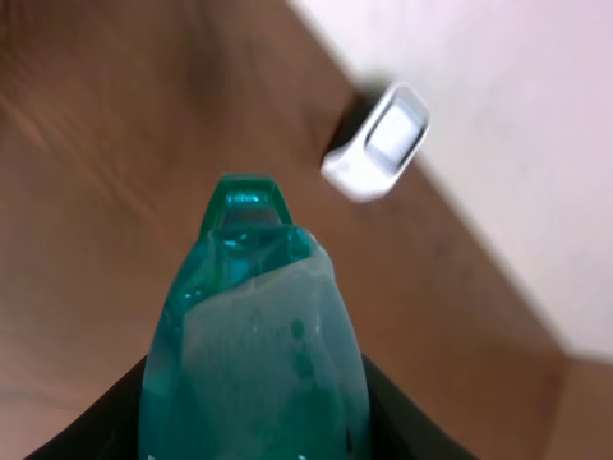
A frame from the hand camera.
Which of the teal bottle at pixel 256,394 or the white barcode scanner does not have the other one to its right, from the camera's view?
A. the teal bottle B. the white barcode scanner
B. the white barcode scanner
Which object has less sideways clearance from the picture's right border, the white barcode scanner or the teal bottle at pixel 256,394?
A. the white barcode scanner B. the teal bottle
A. the white barcode scanner
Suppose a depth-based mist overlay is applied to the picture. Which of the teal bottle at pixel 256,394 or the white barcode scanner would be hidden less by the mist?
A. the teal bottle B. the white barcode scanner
A. the teal bottle
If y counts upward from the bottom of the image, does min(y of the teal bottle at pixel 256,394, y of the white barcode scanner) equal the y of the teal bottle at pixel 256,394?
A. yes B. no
A. yes
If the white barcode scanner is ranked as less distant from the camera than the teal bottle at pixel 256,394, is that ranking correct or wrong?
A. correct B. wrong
B. wrong
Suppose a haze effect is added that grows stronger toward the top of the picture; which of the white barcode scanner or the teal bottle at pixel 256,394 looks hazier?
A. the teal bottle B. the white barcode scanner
B. the white barcode scanner
